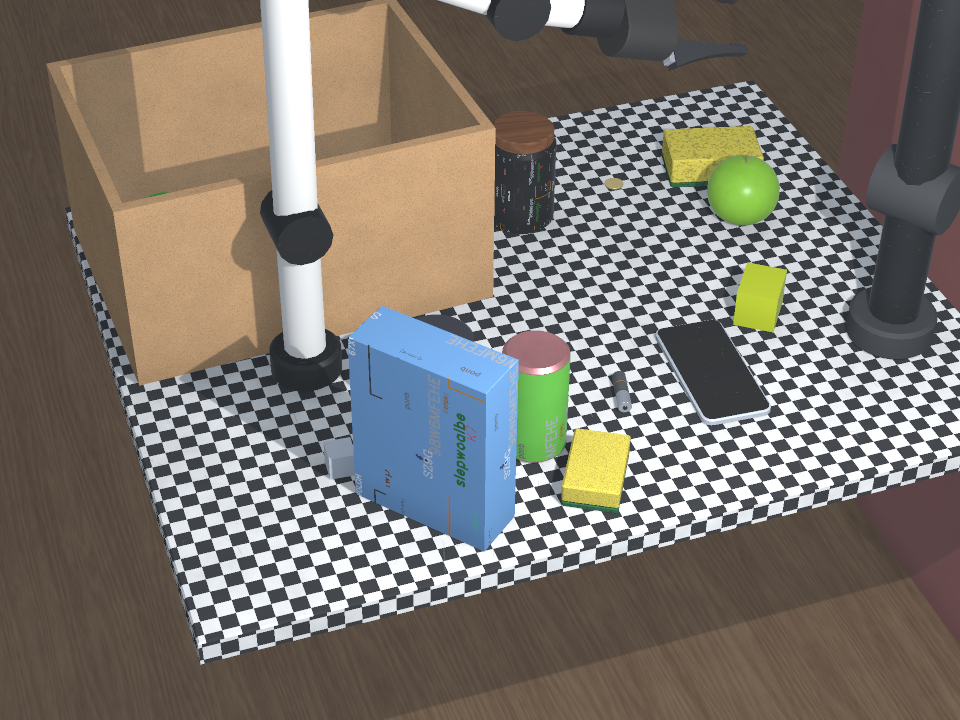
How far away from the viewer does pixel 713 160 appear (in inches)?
84.89

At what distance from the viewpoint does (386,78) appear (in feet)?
6.996

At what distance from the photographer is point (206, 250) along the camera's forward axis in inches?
71.69

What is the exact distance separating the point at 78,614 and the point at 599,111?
996 millimetres

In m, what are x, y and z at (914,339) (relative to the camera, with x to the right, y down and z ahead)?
(0.457, -0.022, 1.913)

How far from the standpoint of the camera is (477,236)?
1949 millimetres

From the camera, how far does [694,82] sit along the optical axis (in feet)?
11.852

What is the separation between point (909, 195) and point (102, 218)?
0.811 meters

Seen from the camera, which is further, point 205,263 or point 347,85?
point 347,85

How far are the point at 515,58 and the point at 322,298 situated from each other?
6.324ft

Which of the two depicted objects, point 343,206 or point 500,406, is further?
point 343,206

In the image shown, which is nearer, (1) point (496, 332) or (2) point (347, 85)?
(1) point (496, 332)

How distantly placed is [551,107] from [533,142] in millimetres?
1538

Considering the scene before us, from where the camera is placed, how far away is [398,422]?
167.1 centimetres

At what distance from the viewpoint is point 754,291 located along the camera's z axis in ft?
6.393

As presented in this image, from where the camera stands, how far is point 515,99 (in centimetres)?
355.9

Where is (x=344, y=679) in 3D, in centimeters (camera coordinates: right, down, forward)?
(-18.1, 42.8, 243.2)

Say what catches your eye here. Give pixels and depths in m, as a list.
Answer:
- block [339,458]: 1.770 m
- sponge [704,152]: 2.166 m
